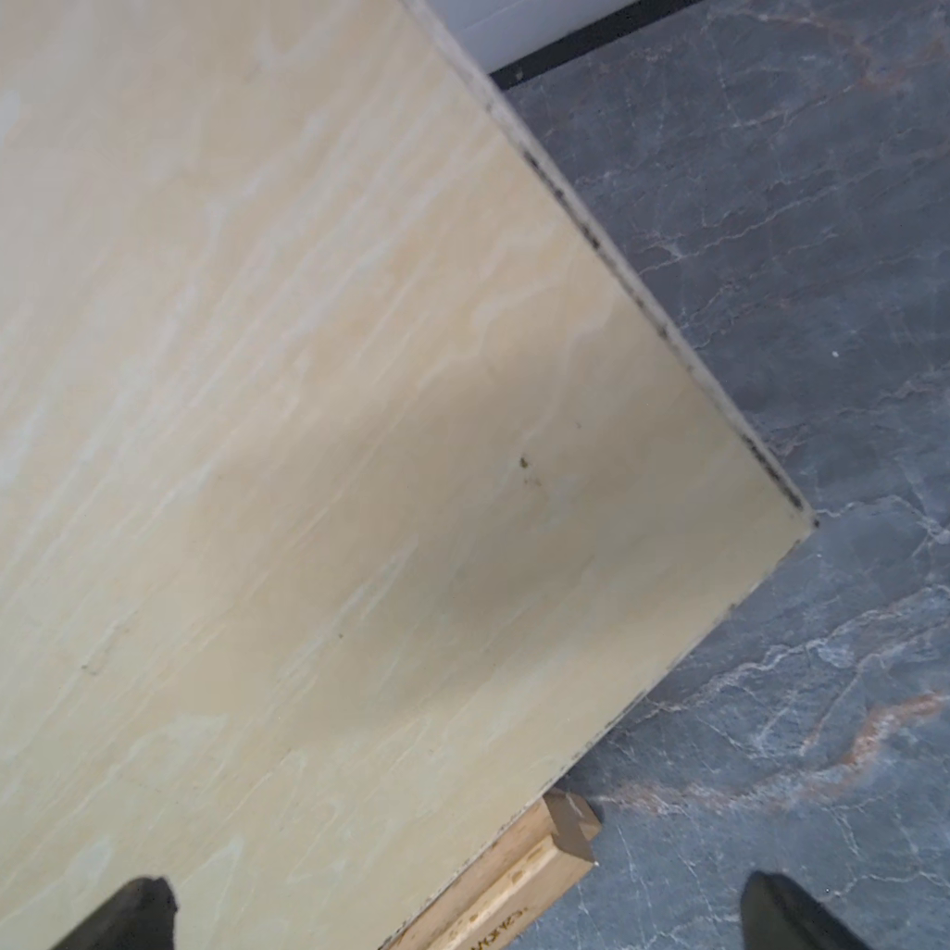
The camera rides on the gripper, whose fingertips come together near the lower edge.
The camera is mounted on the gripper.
What vertical correction in the tool frame aligns the tool tip with the plywood board at (172,488)? Give it in millimetres.
up by 45
Is the gripper to the left of the plywood board at (172,488) in the image?
no
How far to go forward till I'm level with the plywood board at (172,488)? Give it in millimetres. Number only.
48
